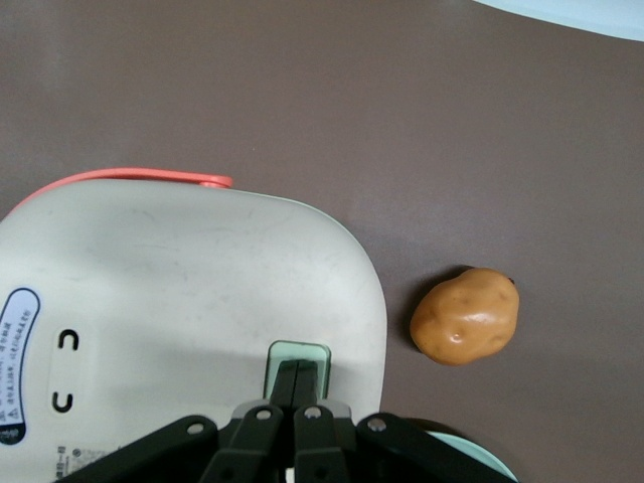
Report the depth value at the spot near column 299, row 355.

Roughly 0.156 m.

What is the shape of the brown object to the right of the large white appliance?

Rounded and slightly irregular

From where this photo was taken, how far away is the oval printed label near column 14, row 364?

It's 0.154 m away.

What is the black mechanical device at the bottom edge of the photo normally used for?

It is normally used for gripping and picking up objects.

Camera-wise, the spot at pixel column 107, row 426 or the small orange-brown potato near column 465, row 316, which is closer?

I'd say the spot at pixel column 107, row 426.

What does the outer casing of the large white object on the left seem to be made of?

It seems to be made of plastic.

